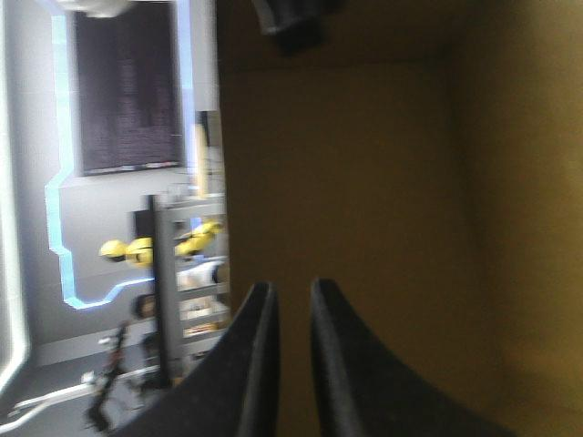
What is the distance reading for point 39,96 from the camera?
163.65 inches

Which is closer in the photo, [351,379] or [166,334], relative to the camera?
[351,379]

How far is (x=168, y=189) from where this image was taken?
15.509 ft

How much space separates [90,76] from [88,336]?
258.8 centimetres

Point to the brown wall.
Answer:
[346, 182]

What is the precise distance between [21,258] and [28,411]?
168.3 centimetres

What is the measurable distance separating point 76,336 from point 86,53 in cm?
280.8

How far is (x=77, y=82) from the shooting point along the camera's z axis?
14.026 feet

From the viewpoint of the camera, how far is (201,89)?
185.05 inches

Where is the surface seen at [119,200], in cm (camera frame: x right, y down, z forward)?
(-170.6, 4.7, 459.3)

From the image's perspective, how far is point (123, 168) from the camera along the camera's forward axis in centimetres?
455.6

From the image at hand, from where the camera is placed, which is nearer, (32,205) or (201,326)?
(201,326)

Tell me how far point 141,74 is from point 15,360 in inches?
116.78

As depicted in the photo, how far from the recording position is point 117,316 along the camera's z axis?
4.716 meters

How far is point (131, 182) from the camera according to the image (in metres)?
4.600

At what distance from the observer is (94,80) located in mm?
4323

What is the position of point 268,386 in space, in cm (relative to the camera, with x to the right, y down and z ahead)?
(-0.4, 3.7, 8.8)

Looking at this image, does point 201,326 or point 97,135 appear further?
point 97,135
